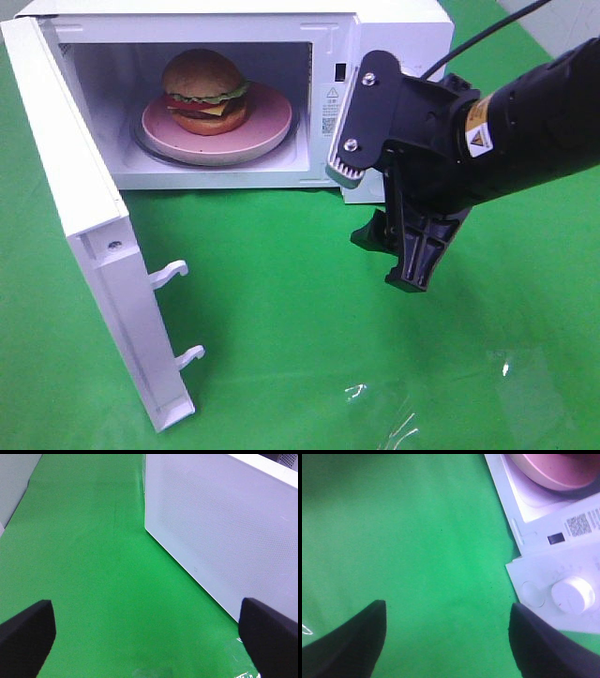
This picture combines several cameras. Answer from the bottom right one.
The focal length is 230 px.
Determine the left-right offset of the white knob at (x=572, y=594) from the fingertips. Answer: 12 cm to the right.
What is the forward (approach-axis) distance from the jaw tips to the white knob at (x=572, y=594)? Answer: 10 cm.
